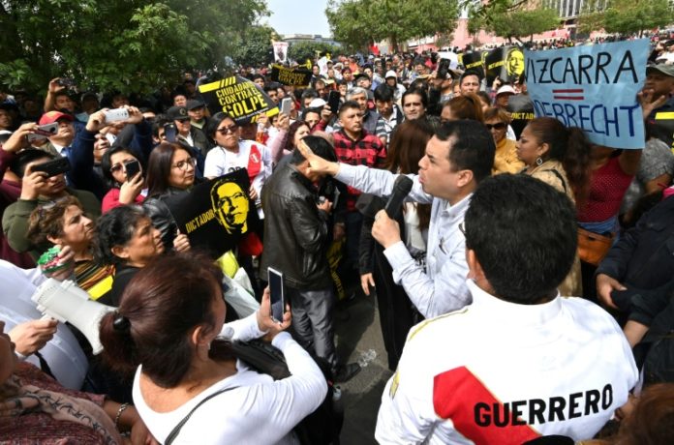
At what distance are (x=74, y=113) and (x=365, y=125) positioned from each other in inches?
160

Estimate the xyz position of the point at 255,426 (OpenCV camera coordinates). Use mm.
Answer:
(-248, 618, 1270)

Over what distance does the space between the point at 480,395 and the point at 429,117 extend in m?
3.25

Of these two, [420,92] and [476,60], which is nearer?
[420,92]

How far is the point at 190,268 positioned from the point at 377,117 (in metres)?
4.83

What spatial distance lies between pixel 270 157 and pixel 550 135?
9.60 ft

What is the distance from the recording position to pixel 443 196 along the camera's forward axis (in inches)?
84.4

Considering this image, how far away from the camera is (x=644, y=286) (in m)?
2.12

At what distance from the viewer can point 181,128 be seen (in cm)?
536

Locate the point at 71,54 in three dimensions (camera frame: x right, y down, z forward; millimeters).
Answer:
(-3692, -2334, 5816)

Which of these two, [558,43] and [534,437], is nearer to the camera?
[534,437]

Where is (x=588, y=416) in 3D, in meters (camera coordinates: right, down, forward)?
(0.69, 0.53, 1.15)

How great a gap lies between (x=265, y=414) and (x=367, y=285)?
6.24 ft

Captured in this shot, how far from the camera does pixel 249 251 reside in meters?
3.70

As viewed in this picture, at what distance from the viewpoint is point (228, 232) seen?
3.30 meters

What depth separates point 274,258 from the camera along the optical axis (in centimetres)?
301

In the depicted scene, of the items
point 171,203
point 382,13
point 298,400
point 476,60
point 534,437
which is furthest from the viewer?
point 382,13

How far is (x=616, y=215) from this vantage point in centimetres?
317

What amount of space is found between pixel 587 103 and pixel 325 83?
8716 millimetres

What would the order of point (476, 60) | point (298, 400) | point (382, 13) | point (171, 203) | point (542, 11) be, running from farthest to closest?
point (542, 11) > point (382, 13) > point (476, 60) > point (171, 203) > point (298, 400)

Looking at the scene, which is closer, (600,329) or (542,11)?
(600,329)

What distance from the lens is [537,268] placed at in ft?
3.58

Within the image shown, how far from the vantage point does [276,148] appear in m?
4.80
